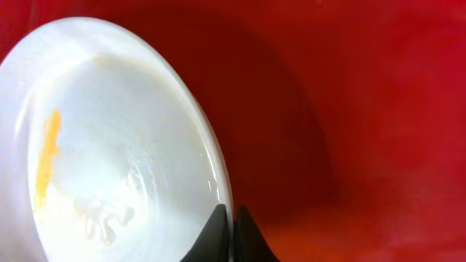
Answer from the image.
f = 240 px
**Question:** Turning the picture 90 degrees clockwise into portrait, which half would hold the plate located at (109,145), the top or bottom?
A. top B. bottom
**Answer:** A.

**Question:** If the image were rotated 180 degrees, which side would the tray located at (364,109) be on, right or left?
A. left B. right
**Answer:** A.

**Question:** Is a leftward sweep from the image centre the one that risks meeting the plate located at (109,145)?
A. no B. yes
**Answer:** B.

